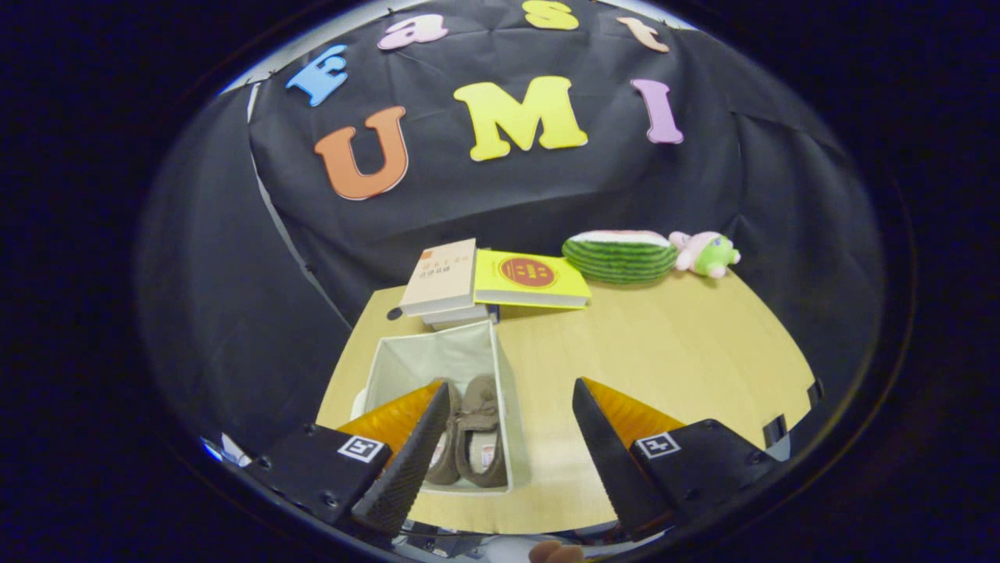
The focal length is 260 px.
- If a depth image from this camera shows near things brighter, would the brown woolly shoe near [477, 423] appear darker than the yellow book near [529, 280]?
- No
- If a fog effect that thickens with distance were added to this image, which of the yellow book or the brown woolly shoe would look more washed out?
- The yellow book
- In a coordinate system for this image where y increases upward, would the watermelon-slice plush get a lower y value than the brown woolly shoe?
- No
